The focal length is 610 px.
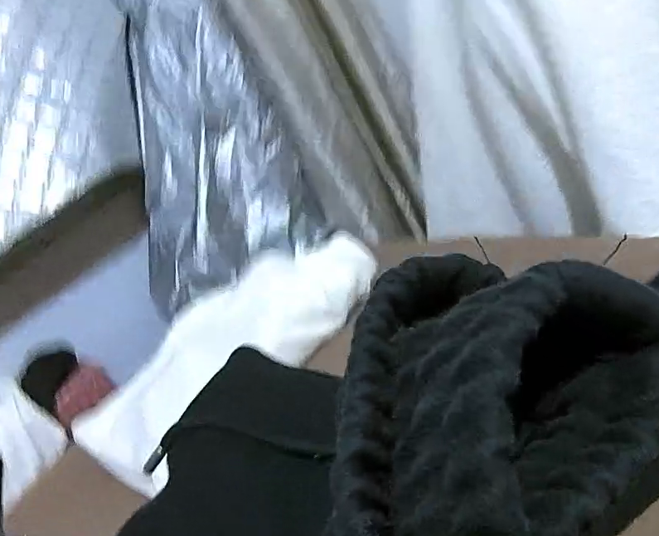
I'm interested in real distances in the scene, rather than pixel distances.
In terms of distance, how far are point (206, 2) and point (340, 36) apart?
0.33m

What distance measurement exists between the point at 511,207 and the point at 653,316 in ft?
3.03

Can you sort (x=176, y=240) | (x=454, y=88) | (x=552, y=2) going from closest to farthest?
1. (x=552, y=2)
2. (x=454, y=88)
3. (x=176, y=240)

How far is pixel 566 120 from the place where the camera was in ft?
2.62

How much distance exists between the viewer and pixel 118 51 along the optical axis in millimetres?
1322

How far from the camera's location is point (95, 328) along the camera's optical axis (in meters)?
1.28

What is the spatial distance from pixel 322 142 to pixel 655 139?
2.713ft

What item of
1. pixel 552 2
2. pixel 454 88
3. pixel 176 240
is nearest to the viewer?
pixel 552 2

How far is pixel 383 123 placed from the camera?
4.764 ft

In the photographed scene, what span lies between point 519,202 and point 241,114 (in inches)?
27.31

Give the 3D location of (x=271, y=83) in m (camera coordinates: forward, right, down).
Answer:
(1.395, -0.144, -0.428)

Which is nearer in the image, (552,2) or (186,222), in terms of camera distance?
(552,2)

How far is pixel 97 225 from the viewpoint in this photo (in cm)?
131.0

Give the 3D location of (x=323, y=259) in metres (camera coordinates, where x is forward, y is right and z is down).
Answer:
(0.736, -0.007, -0.010)

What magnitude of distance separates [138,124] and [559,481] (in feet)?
4.51

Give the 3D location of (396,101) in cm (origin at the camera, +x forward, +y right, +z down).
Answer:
(145.7, 14.6, -40.2)

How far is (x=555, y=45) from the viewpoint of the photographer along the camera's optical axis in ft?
2.48

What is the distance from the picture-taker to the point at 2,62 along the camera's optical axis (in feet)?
3.83

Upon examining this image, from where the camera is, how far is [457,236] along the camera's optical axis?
1085mm

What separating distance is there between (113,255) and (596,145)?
3.282 feet

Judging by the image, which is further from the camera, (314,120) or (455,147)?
(314,120)

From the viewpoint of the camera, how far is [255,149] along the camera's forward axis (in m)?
1.39

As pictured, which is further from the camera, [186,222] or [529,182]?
[186,222]
